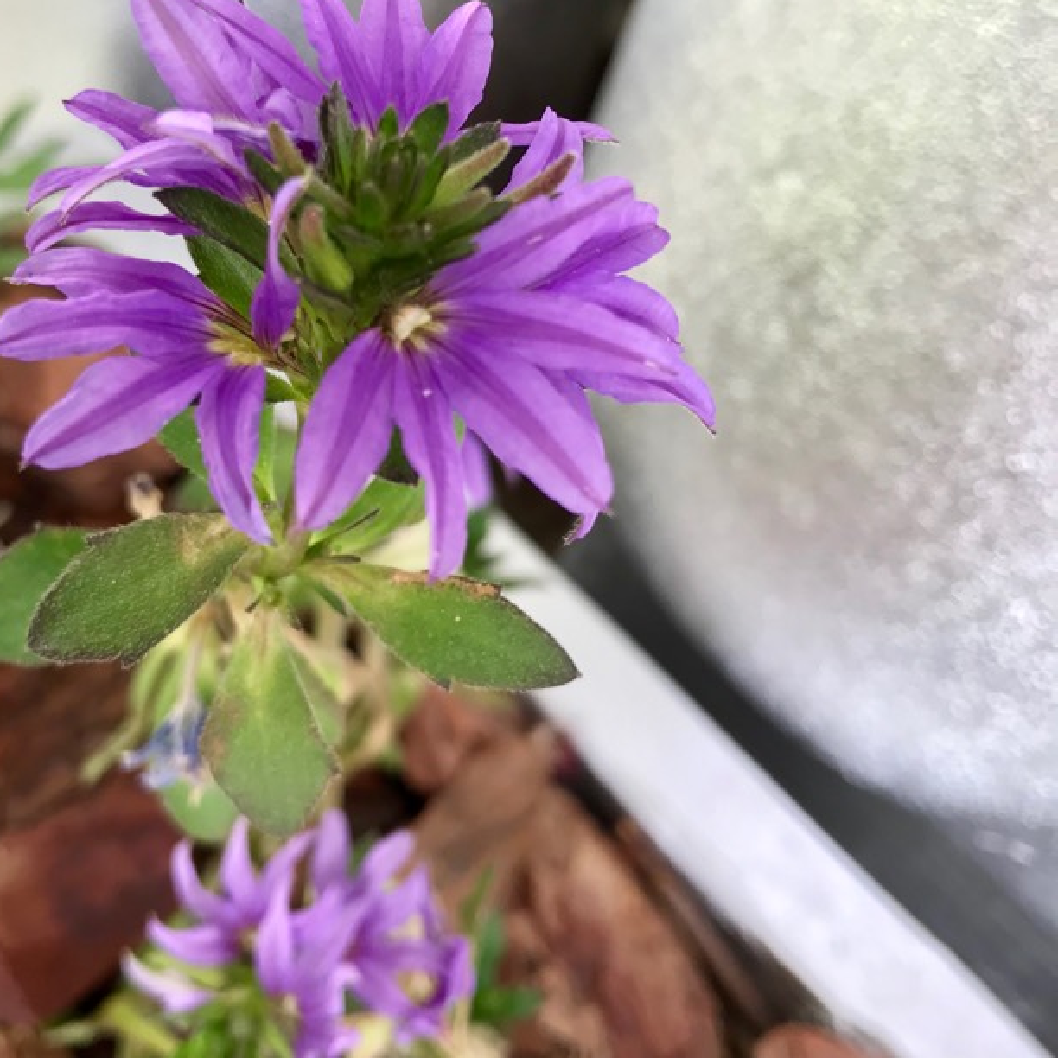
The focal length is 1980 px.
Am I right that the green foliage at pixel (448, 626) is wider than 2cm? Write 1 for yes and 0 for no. 0
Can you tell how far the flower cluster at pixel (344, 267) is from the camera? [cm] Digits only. 14.5
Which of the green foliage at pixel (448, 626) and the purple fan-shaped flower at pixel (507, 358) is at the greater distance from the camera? green foliage
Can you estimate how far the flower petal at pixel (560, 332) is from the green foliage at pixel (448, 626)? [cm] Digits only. 3.4
